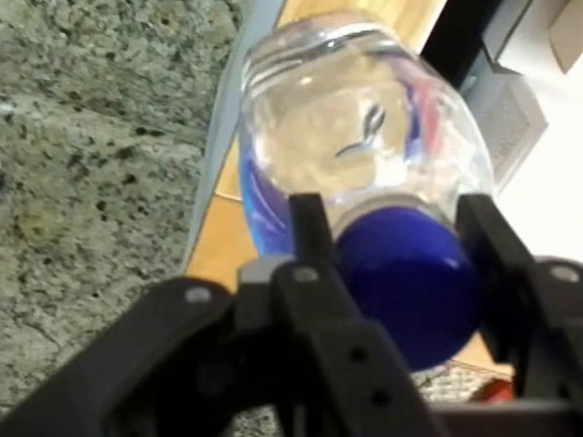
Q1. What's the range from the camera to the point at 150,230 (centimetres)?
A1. around 58.0 cm

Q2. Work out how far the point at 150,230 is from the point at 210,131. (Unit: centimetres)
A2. around 9.3 cm

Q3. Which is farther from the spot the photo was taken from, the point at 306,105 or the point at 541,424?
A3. the point at 306,105

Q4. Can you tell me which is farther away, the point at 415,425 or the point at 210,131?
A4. the point at 210,131

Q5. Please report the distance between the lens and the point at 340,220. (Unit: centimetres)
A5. around 16.1 cm

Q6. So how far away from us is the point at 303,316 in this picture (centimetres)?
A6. around 11.4 cm

